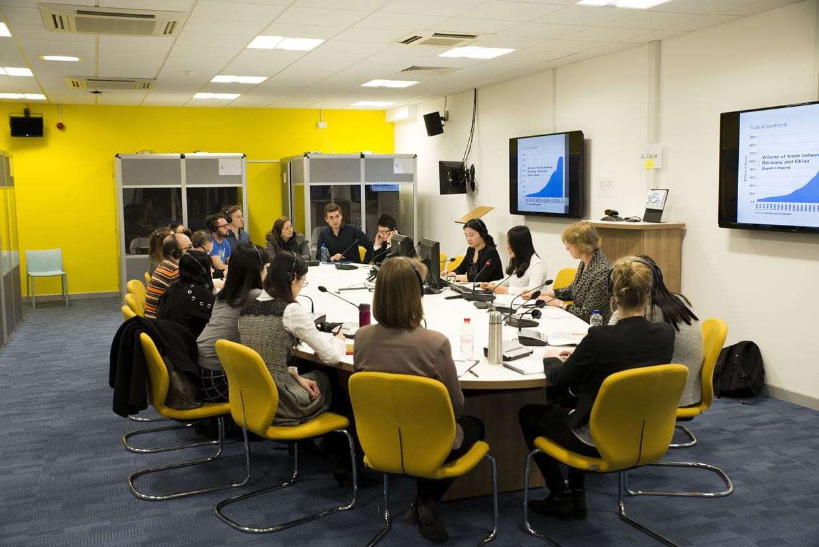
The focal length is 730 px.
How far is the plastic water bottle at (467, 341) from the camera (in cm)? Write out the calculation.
Edges: (466, 317), (467, 360)
Real span ~ 20.6 cm
Span in pixels = sqrt((467 - 466)**2 + (360 - 317)**2) = 43 px
Depth = focal length * real span / span in pixels = 730 * 20.6 / 43 = 349.7 cm
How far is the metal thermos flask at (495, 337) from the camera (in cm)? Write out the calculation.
Edges: (496, 310), (494, 364)
Real span ~ 24.7 cm
Span in pixels = sqrt((496 - 494)**2 + (364 - 310)**2) = 54 px
Depth = focal length * real span / span in pixels = 730 * 24.7 / 54 = 333.9 cm
